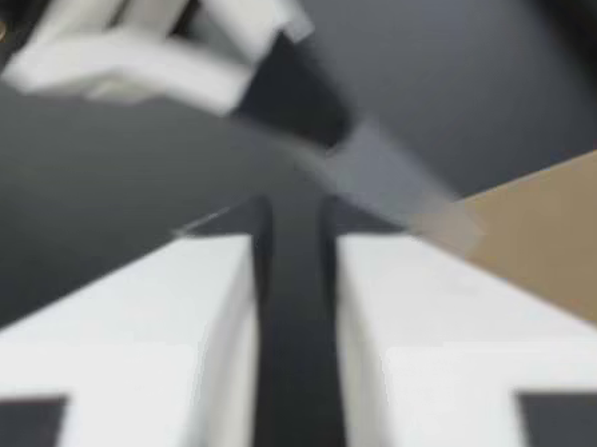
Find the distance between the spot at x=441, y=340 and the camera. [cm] Maybe 6.8 centimeters.
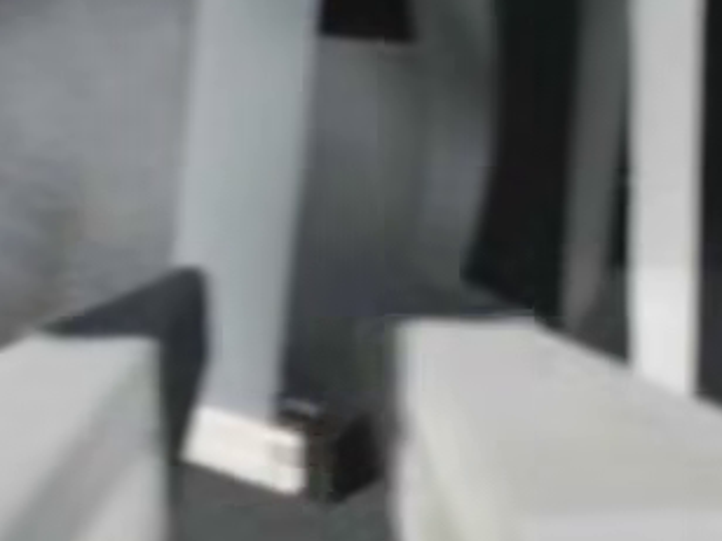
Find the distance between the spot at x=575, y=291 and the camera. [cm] Maybe 21.2 centimeters.
